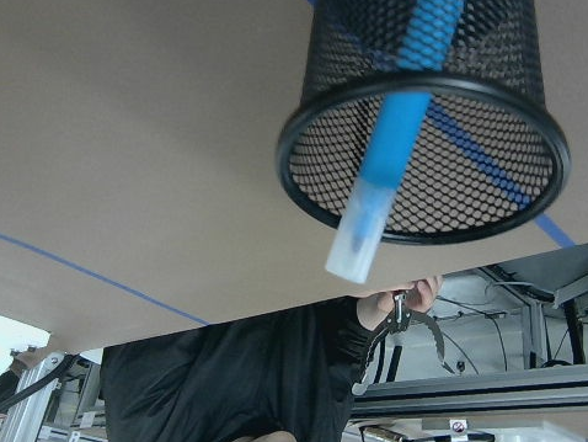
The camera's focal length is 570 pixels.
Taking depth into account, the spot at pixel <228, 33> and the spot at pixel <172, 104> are 2.7 inches apart.
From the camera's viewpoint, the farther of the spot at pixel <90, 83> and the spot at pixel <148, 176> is the spot at pixel <148, 176>.
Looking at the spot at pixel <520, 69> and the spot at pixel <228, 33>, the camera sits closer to the spot at pixel <520, 69>.
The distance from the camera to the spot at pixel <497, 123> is 7.1 inches.
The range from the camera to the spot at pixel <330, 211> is 7.8 inches.
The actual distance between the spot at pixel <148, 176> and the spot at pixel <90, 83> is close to 3.7 inches.
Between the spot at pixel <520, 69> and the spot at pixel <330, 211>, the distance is 3.1 inches.
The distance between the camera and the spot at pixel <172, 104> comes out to 12.7 inches.
